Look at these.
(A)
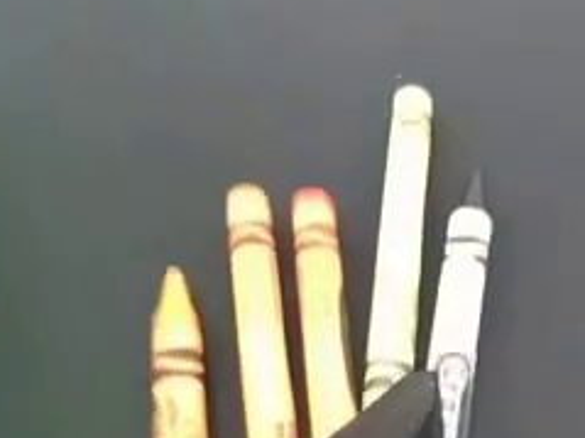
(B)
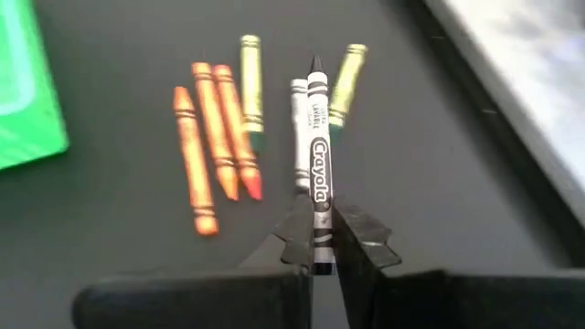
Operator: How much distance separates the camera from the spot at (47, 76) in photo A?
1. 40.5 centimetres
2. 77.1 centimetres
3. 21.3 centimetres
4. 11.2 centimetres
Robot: 3
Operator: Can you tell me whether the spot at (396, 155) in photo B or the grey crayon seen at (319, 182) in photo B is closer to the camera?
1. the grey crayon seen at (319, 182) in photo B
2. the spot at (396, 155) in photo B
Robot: 1
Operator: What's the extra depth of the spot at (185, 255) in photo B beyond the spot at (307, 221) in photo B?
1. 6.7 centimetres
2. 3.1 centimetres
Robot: 1
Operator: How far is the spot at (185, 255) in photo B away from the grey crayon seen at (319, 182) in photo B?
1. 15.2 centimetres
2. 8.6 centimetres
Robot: 2
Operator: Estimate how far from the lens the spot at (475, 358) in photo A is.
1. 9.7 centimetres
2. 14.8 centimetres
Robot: 2
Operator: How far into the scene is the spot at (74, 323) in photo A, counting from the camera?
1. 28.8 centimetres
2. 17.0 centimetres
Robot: 2
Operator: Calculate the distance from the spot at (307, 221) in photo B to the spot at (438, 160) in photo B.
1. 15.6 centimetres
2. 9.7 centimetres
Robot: 1
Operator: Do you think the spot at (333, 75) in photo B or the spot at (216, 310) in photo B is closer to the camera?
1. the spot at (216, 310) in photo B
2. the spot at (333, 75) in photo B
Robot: 1
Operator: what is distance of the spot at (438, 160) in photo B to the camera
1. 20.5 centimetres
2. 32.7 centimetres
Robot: 1
